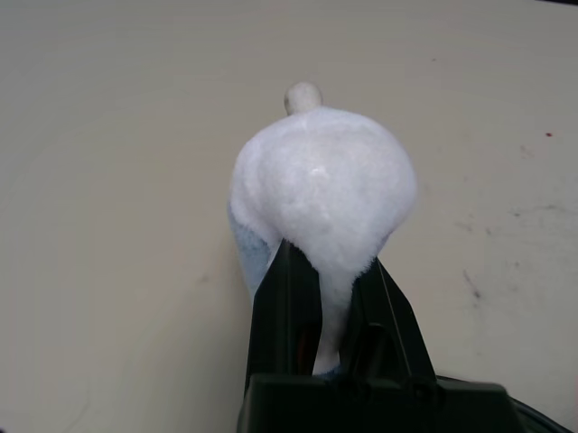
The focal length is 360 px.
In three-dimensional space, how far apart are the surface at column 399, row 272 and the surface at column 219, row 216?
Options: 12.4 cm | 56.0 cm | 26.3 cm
12.4 cm
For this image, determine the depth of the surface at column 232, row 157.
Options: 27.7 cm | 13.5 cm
27.7 cm
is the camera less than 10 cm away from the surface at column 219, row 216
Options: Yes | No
No
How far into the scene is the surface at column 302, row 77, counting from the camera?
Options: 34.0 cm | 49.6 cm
34.0 cm
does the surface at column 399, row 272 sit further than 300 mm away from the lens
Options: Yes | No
No
